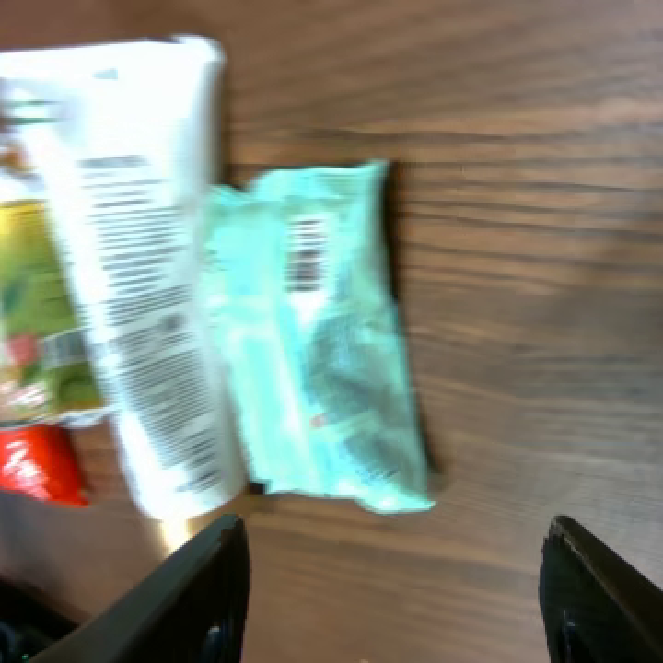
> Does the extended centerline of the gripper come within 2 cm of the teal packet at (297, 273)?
nope
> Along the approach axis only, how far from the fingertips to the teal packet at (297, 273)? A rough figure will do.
11 cm forward.
